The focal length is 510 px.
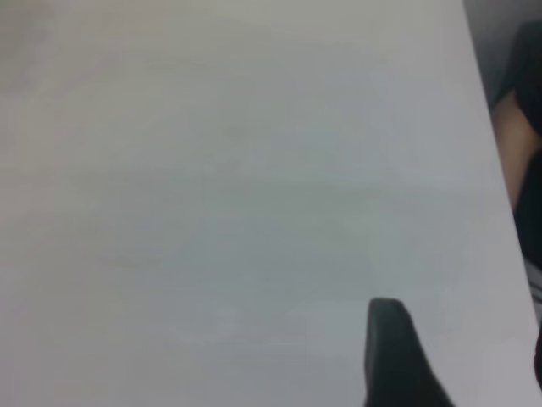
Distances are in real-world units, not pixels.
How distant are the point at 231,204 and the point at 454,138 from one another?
0.806ft

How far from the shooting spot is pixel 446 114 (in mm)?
560

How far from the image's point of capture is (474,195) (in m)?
0.509

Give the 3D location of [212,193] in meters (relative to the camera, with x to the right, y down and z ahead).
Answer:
(-0.053, -0.014, 0.500)

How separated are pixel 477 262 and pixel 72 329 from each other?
0.359 m

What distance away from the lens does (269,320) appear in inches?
17.27

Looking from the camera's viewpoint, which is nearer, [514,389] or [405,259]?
[514,389]

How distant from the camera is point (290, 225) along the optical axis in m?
0.485

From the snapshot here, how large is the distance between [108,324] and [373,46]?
42.3 cm

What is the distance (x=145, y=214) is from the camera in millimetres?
486

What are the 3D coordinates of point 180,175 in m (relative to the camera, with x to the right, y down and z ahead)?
(-0.085, -0.032, 0.508)

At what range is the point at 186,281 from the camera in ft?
1.492

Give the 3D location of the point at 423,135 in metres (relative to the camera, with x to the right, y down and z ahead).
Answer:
(0.165, -0.076, 0.545)

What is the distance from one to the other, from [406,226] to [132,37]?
37.5cm

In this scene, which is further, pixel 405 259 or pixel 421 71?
pixel 421 71

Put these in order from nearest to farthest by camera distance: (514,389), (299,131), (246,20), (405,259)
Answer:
(514,389) < (405,259) < (299,131) < (246,20)

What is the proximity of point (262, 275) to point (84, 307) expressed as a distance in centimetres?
15.4

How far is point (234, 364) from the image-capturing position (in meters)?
0.421

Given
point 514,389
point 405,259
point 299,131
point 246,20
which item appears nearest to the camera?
point 514,389

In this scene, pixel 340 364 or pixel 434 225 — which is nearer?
pixel 340 364

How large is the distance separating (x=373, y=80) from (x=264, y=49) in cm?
13.0

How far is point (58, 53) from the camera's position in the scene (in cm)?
58.2

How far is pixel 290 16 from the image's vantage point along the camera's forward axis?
62.9 centimetres
